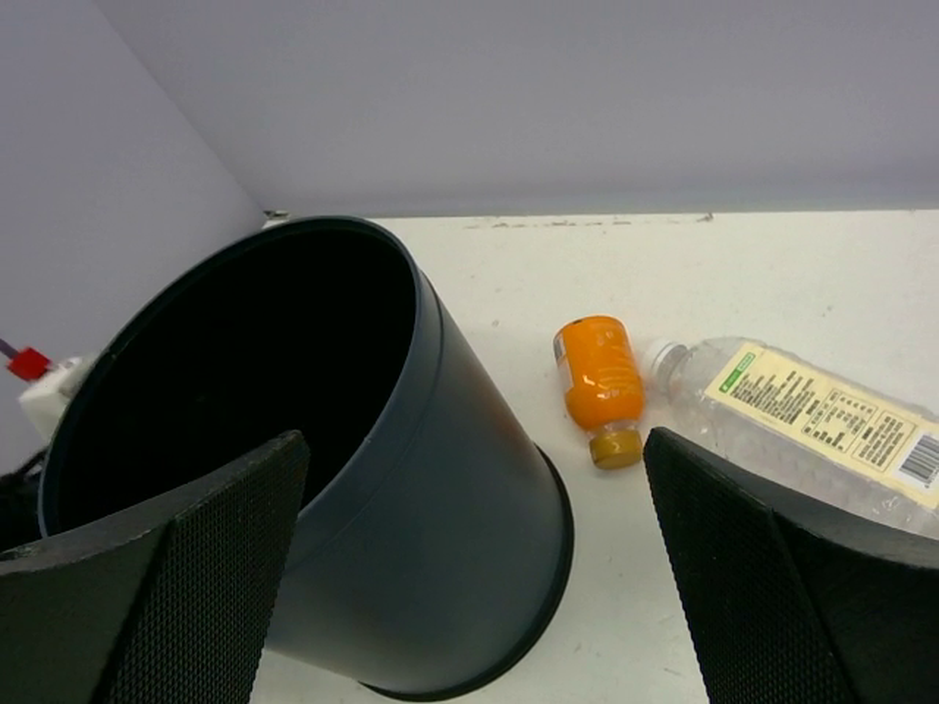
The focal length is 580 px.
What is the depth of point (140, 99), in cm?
76.3
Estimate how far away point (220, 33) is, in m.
0.668
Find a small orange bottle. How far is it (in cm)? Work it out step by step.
Location: (605, 399)
Edges: (586, 319), (620, 467)
Apparent size = sqrt((620 - 586)^2 + (467 - 319)^2) = 152 px
Physical size ≈ 12.1 cm
Distance from the camera = focal length * physical size / apparent size = 580 * 12.1 / 152 = 46.2 cm
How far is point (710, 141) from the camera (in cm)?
55.8
